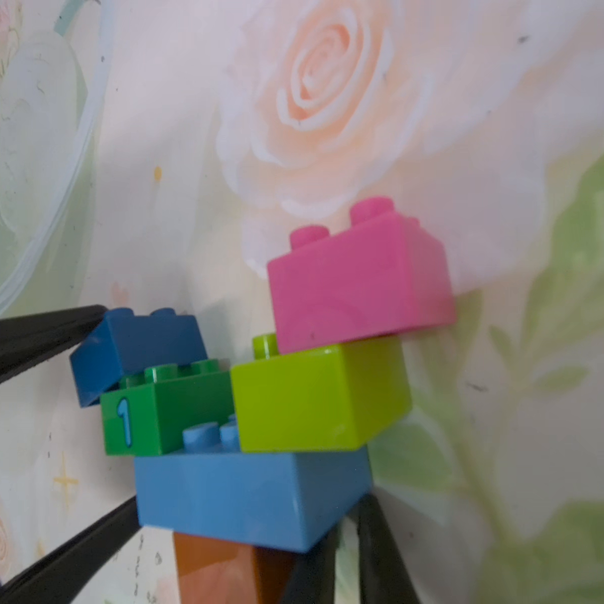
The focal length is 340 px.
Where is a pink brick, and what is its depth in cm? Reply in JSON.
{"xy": [357, 284], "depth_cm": 6.6}
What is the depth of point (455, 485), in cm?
8.6
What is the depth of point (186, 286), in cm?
14.0
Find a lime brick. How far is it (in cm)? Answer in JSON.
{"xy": [316, 399], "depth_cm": 7.0}
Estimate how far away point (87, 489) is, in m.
0.187
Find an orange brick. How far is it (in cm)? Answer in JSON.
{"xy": [226, 573], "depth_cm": 8.4}
